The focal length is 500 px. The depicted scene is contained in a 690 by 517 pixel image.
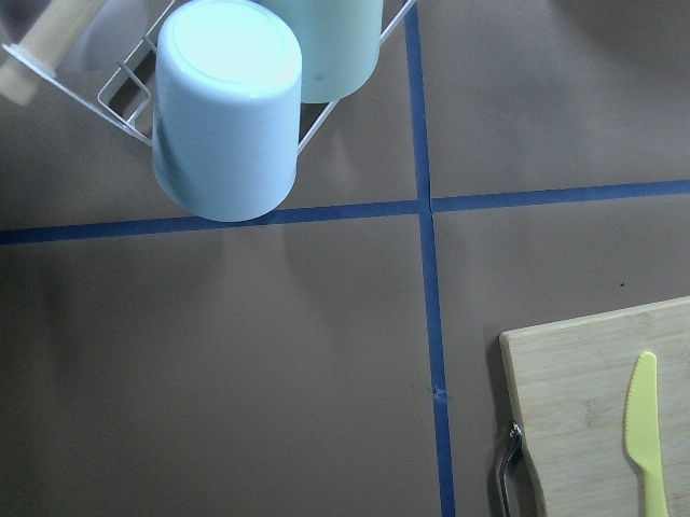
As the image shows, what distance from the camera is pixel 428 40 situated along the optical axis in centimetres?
35.6

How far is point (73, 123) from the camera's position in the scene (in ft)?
1.15

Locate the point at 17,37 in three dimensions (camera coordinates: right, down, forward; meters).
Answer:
(-0.122, -0.084, 0.185)

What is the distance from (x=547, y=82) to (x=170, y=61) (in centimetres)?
27.2

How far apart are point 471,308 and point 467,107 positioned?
14.3 centimetres

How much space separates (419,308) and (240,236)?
136 millimetres

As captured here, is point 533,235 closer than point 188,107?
No

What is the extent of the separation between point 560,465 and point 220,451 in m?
0.23

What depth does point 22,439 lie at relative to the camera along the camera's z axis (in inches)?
13.68

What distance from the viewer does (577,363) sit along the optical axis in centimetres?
34.3

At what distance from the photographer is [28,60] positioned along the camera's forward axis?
181mm

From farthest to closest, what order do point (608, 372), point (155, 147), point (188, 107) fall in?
point (608, 372) > point (155, 147) > point (188, 107)

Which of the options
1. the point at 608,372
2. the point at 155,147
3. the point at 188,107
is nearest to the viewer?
the point at 188,107

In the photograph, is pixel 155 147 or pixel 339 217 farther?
pixel 339 217

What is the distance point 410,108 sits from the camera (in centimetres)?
35.5

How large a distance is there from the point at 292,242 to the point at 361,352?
9.2 centimetres

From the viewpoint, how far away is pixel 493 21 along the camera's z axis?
357 mm

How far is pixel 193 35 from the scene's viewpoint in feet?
0.64

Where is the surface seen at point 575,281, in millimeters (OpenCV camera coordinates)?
(163, 14, 357)

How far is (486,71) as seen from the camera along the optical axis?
35.6 cm

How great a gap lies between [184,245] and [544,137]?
10.47 inches

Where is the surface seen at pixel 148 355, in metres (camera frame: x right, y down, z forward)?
(-0.138, 0.066, 0.350)
